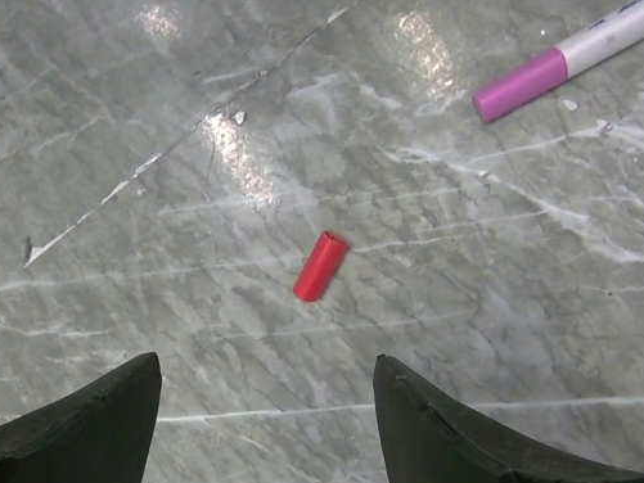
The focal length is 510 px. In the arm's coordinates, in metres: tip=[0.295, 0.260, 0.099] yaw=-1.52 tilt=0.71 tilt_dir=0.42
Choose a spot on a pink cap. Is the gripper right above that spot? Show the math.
Pink cap: pixel (539, 75)
Where the gripper would land: (328, 304)
Offset right in the image ≈ 0.077 m
Offset up in the image ≈ 0.090 m
Image right, in the arm's axes = (cos(yaw), sin(yaw)) = (cos(-1.52), sin(-1.52)) = (0.051, -0.999)
Image up, in the arm's axes = (-sin(yaw), cos(yaw)) = (0.999, 0.051)
Move = offset right × image right + offset up × image up = 0.077 × (0.051, -0.999) + 0.090 × (0.999, 0.051) = (0.094, -0.072) m
Goal = tip + move = (0.295, 0.260) + (0.094, -0.072) = (0.389, 0.188) m
Distance to move = √(0.094² + (-0.072)²) = 0.118 m
Lined up (within 0.02 m)? 0.118 ≥ 0.02, so no
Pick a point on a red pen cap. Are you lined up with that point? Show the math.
Red pen cap: pixel (330, 248)
Where the gripper would land: (328, 304)
Offset right in the image ≈ 0.003 m
Offset up in the image ≈ 0.026 m
Image right, in the arm's axes = (cos(yaw), sin(yaw)) = (cos(-1.52), sin(-1.52)) = (0.051, -0.999)
Image up, in the arm's axes = (-sin(yaw), cos(yaw)) = (0.999, 0.051)
Move = offset right × image right + offset up × image up = 0.003 × (0.051, -0.999) + 0.026 × (0.999, 0.051) = (0.026, -0.002) m
Goal = tip + move = (0.295, 0.260) + (0.026, -0.002) = (0.321, 0.258) m
Distance to move = √(0.026² + (-0.002)²) = 0.026 m
Lined up (within 0.02 m)? 0.026 ≥ 0.02, so no
